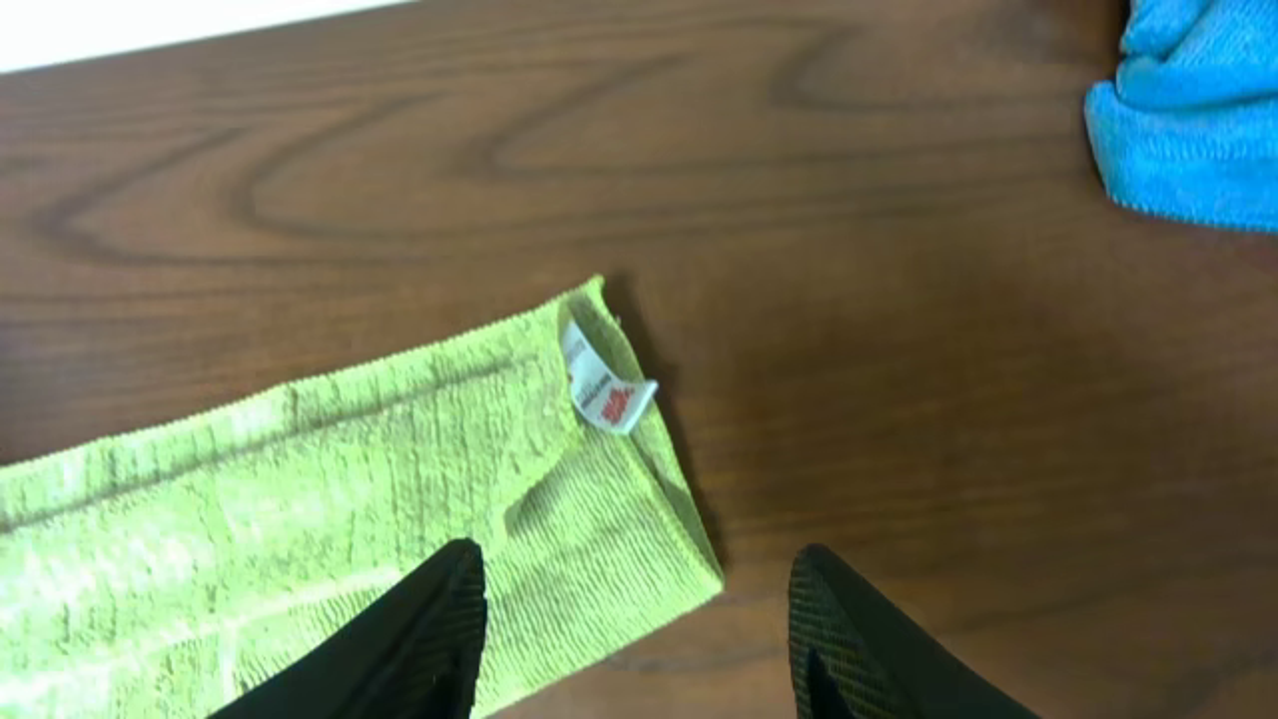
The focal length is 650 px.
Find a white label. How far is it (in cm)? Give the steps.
Position in the image: (610, 400)
Edge pixels: (566, 361), (640, 415)
Apparent size = sqrt((640 - 566)^2 + (415 - 361)^2) = 92 px
Physical size ≈ 2.8 cm
Distance from the camera = focal length * physical size / apparent size = 650 * 2.8 / 92 = 19.8 cm
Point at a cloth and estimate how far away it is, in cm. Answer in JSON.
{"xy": [206, 536], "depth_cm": 19.8}
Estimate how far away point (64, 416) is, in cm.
24.8
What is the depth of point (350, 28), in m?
0.31
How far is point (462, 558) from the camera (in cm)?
8.5
